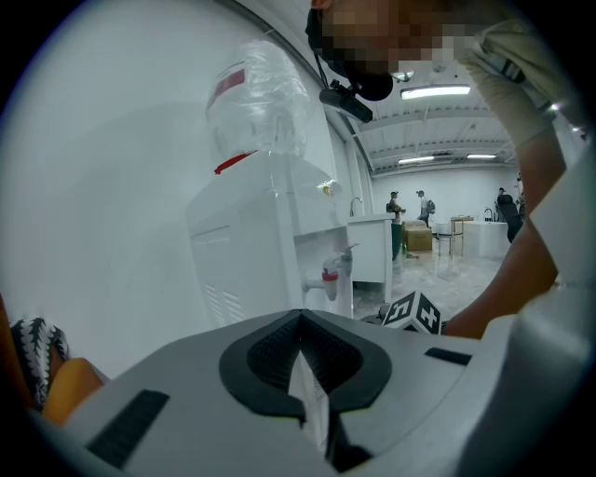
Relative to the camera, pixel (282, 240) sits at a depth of 13 cm.
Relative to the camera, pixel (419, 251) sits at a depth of 282 cm.
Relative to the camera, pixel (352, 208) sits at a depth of 170 cm.
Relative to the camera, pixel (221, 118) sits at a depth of 21 cm.
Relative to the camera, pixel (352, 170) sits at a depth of 292 cm.
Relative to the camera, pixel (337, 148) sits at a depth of 240 cm.
